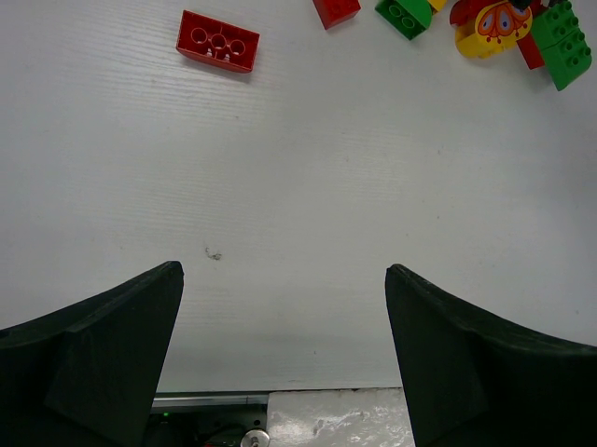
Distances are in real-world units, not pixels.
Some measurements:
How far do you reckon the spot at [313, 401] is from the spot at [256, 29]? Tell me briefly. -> Roughly 371 mm in a straight line.
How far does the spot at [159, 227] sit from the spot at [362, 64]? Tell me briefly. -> About 244 mm, straight-line.
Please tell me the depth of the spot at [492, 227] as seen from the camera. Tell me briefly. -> Close to 400 mm.
